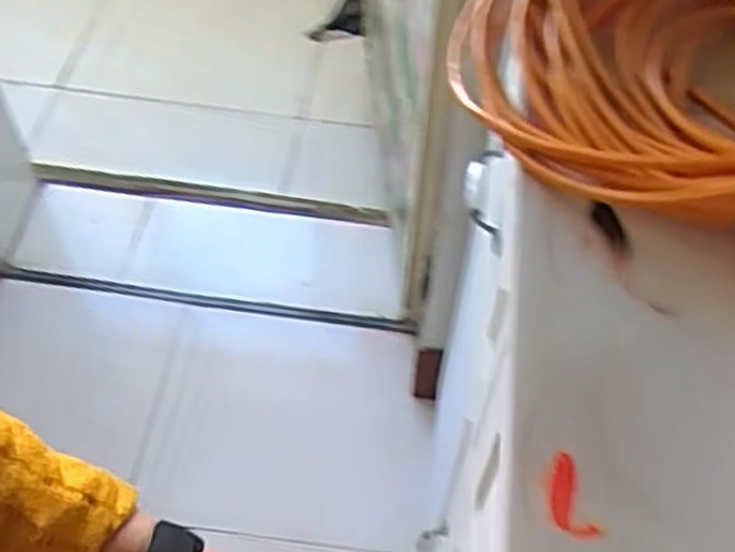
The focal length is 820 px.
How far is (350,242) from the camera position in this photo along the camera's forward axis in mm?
1774

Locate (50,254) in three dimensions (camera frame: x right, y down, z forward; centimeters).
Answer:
(-65.3, -3.3, 173.7)

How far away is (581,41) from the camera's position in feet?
2.04

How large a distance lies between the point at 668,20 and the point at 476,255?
58.5cm

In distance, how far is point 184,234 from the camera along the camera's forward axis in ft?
5.79

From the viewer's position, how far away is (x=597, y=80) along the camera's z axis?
61.0cm

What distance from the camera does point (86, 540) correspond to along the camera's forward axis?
372 mm

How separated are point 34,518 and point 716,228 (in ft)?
1.43

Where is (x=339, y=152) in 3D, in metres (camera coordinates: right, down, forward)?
(-0.062, -0.264, 1.902)

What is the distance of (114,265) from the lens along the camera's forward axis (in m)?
1.71

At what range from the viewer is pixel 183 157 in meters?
2.17

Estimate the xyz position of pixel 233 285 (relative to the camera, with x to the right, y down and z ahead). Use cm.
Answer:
(-27.0, 3.0, 167.6)

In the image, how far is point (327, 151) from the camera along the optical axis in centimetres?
193.4

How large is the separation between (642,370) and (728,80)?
26.3 cm

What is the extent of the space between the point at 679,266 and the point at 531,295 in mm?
100

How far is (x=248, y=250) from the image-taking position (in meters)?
1.75
